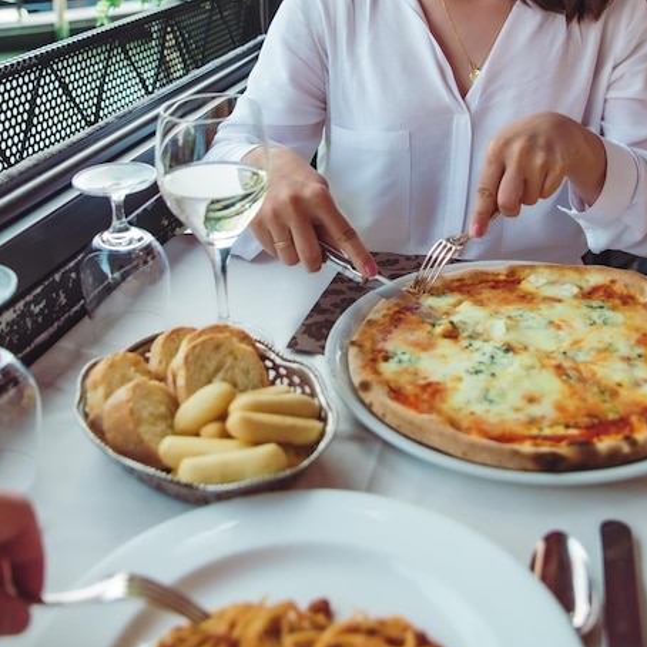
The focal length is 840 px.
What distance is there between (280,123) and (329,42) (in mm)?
198

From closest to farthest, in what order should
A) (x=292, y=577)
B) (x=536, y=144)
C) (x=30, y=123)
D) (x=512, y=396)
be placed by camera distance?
1. (x=292, y=577)
2. (x=512, y=396)
3. (x=536, y=144)
4. (x=30, y=123)

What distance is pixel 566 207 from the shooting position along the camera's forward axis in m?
1.76

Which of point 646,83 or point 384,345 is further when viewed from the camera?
point 646,83

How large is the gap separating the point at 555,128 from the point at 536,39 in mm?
487

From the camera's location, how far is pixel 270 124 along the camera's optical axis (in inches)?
69.4

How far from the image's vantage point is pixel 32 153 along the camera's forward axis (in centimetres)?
165

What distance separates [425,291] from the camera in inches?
49.7

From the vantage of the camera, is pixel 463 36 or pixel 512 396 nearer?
pixel 512 396

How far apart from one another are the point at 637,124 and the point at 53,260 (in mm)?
1110

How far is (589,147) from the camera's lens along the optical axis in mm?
1376

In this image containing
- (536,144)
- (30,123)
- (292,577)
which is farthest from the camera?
(30,123)

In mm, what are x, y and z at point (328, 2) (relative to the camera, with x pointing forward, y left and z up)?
(1746, -11, 665)

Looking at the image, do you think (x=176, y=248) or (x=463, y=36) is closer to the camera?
(x=176, y=248)

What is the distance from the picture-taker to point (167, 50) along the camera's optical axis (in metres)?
2.27

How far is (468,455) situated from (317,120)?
1125 mm

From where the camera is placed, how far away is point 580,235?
1800 millimetres

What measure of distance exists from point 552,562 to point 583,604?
5 centimetres

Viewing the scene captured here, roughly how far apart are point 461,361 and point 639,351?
25 centimetres

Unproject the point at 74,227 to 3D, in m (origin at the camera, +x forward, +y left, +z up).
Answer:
(1.36, 0.40, 0.15)

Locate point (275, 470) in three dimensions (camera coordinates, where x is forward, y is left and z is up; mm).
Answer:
(797, 45, -140)

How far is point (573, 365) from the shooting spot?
1.09 m

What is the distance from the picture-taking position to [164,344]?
98 cm
